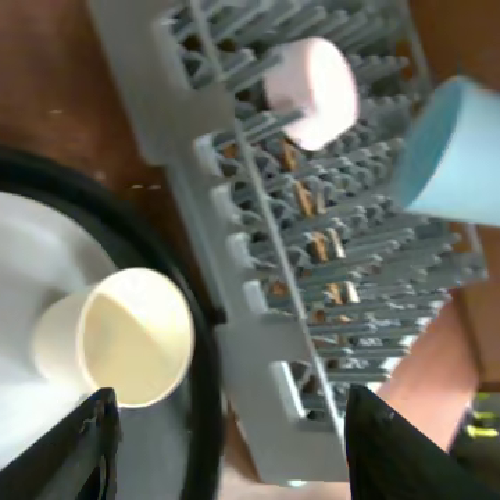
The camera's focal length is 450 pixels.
Prompt: Seen from the camera, in which direction would pushing the cream cup seen at (124,340) sideways first bring it nearer to the blue cup seen at (484,153): left or right?
Response: right

Prompt: If the image were spun half a turn in its own plane, would the blue cup seen at (484,153) lie to the right or left of the cream cup seen at (124,340)?
Response: left

